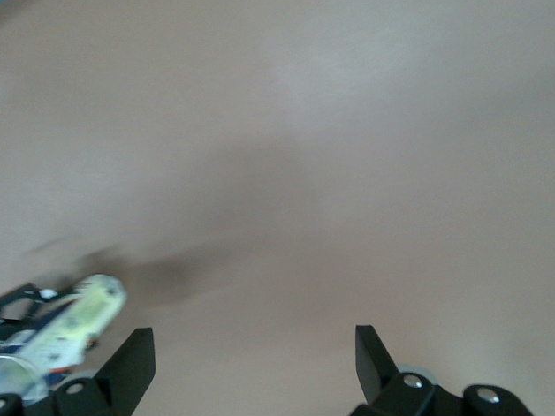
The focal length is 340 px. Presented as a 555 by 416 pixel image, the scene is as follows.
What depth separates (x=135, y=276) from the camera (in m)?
0.563

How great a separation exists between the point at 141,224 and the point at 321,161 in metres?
0.297

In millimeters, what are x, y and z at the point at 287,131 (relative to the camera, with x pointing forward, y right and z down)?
(495, 15, -111)

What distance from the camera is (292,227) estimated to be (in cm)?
53.3

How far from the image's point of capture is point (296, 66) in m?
0.471

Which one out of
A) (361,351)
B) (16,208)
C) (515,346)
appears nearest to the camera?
(361,351)

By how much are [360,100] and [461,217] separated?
0.780 feet

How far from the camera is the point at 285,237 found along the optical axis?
538 millimetres

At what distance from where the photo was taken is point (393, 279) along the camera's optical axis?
0.550 metres

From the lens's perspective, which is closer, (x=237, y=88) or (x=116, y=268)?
(x=237, y=88)

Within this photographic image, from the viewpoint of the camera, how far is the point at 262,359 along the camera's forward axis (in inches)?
23.58

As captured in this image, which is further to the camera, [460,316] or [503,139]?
[460,316]

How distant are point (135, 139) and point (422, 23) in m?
0.433

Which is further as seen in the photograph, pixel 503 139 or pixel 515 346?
pixel 515 346

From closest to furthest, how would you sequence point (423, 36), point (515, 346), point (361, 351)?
point (361, 351)
point (423, 36)
point (515, 346)

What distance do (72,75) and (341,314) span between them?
0.551 meters

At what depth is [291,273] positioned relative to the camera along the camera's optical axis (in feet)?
1.816

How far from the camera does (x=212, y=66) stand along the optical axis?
0.475 m

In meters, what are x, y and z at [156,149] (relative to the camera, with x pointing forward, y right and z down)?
(0.509, -0.180, -0.087)

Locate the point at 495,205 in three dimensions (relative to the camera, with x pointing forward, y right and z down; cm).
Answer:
(51.2, 32.9, -0.4)

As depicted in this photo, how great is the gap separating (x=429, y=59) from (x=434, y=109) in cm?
6.7

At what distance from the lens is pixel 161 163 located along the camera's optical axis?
20.24 inches

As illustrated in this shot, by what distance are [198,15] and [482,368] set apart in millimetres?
724
